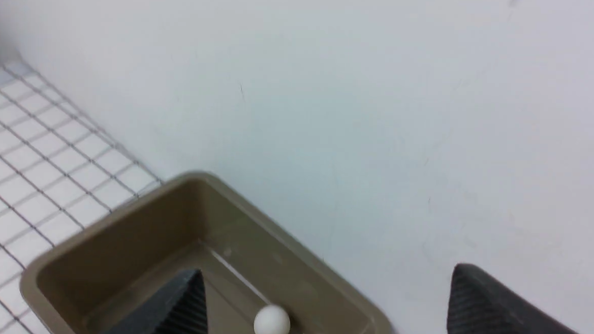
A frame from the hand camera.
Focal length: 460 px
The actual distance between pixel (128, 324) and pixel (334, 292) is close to 39.9 centimetres.
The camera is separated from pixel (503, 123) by 28.0 centimetres.
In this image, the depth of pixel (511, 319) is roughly 8.6 centimetres.
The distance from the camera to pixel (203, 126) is 52.5 centimetres.
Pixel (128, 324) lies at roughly 8.8 centimetres from the camera.
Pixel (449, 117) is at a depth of 30.4 centimetres.
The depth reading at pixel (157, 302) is 9.6 centimetres.
